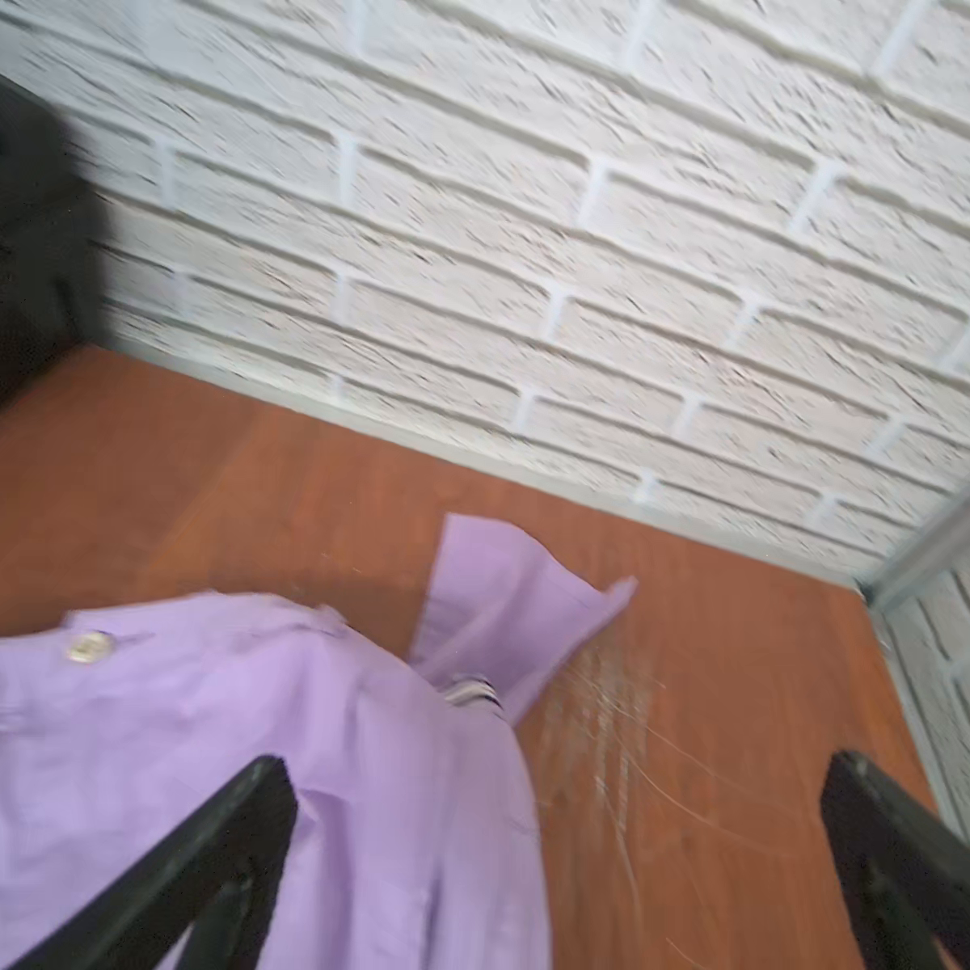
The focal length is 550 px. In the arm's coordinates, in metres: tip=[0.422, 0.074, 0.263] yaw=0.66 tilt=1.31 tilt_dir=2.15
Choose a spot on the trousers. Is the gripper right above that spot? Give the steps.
Trousers: at (148, 756)
Where the gripper would land: (452, 945)
Error right in the picture: about -0.135 m
Error up in the picture: about 0.062 m
Picture right, in the arm's axes = (cos(yaw), sin(yaw)) = (cos(0.66), sin(0.66)) = (0.790, 0.613)
Picture up, in the arm's axes = (-sin(yaw), cos(yaw)) = (-0.613, 0.790)
Move = error right * picture right + error up * picture up = -0.135 * (0.790, 0.613) + 0.062 * (-0.613, 0.790) = (-0.145, -0.034) m
New position = tip + move = (0.422, 0.074) + (-0.145, -0.034) = (0.277, 0.040) m
Distance to move = sqrt((-0.145)^2 + (-0.034)^2) = 0.149 m
Lined up (within 0.02 m)? 0.149 >= 0.02, so no
